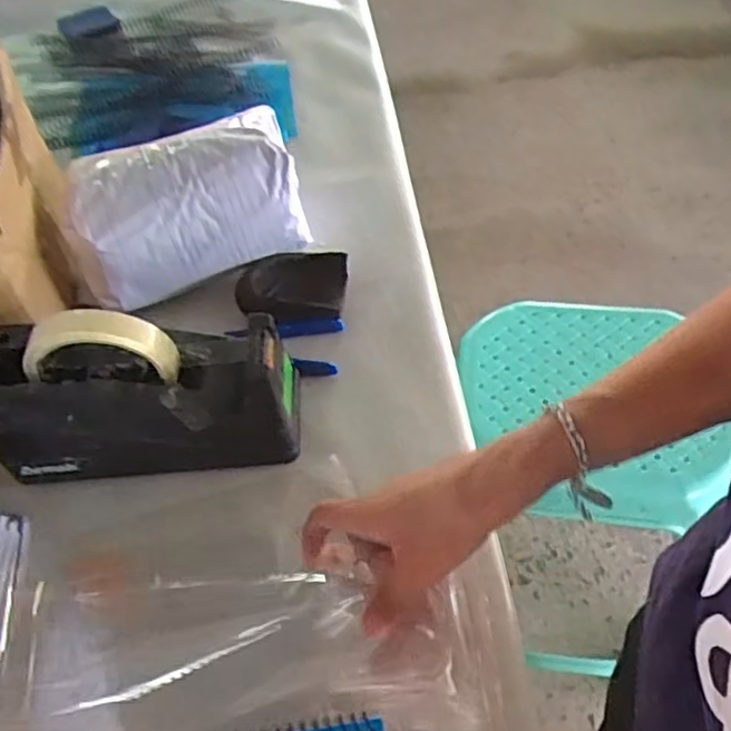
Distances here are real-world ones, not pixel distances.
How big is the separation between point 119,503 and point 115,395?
0.086m

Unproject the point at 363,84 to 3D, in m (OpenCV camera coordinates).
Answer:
(-0.002, -0.305, 0.800)

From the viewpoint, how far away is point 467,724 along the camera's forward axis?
1.346ft

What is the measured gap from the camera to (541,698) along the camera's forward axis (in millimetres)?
1158

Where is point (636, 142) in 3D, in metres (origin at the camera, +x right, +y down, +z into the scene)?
(0.685, -0.564, 1.859)

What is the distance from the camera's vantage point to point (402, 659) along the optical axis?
1.417ft

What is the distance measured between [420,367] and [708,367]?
242mm

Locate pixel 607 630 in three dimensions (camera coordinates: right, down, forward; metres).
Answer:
(0.399, 0.436, 1.214)

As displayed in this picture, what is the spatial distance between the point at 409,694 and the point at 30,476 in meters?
0.291

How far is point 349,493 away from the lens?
505 mm

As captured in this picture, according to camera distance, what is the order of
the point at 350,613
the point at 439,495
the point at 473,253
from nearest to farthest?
1. the point at 439,495
2. the point at 350,613
3. the point at 473,253

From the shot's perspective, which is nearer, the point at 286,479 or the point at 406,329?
the point at 286,479

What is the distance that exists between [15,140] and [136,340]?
18.2 cm

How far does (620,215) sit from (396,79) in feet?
2.361

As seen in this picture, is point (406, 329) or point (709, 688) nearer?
point (709, 688)

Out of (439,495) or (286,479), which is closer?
(439,495)

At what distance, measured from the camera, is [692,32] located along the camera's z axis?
2.118 m

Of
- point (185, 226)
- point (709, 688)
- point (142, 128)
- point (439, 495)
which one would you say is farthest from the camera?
point (142, 128)

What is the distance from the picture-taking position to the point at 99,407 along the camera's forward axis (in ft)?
1.524

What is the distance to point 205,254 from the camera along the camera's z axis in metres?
0.575

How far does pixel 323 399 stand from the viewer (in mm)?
547

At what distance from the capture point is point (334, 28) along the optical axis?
85.7 centimetres

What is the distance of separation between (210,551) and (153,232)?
237mm
